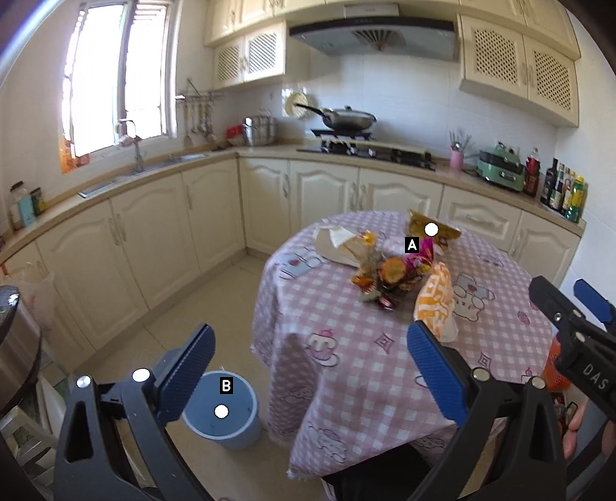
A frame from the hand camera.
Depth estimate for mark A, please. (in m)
0.438 metres
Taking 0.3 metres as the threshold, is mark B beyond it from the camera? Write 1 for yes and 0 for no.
1
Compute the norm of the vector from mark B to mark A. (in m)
0.895 metres
